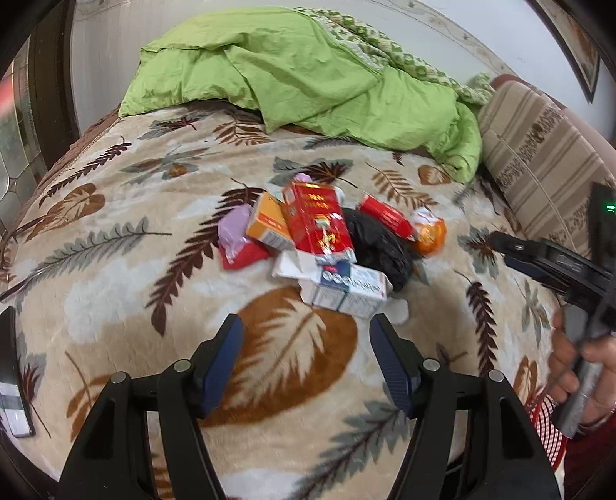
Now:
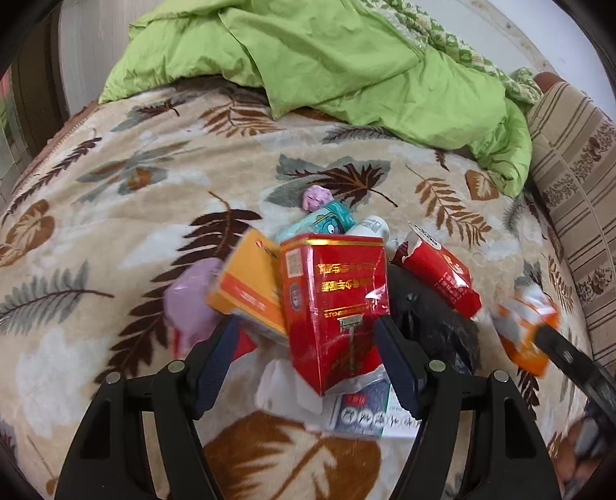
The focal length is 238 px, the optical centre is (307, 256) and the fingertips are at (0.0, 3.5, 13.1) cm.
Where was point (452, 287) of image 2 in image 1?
[391, 220]
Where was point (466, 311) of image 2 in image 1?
[402, 234]
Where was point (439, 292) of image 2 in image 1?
[381, 221]
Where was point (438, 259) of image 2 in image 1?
[380, 206]
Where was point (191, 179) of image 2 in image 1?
[218, 170]
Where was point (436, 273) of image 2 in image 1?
[378, 213]
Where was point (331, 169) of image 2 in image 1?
[310, 165]
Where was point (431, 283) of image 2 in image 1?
[376, 218]
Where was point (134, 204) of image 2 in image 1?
[182, 183]
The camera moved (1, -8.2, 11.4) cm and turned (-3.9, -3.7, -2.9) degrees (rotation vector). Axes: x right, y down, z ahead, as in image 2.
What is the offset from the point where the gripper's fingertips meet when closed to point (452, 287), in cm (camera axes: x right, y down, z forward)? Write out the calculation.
In image 1: (391, 220)
Lens distortion: too large to triangulate
Depth by eye ≈ 14.0 cm
Right of the camera ≈ 10.0 cm
Down from the camera ≈ 2.1 cm
From the fingertips = (right, down, depth) - fingertips = (10.0, 2.1, 14.0) - (0.0, 3.5, 13.1) = (10.0, -1.4, 0.9) cm
Between the fingers? no
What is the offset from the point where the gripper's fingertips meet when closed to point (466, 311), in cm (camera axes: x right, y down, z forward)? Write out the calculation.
In image 1: (402, 234)
Lens distortion: too large to triangulate
Depth by eye ≈ 13.9 cm
Right of the camera ≈ 11.4 cm
Down from the camera ≈ 3.9 cm
From the fingertips = (right, down, depth) - fingertips = (11.4, 3.9, 13.9) - (0.0, 3.5, 13.1) = (11.4, 0.4, 0.8) cm
Between the fingers? no
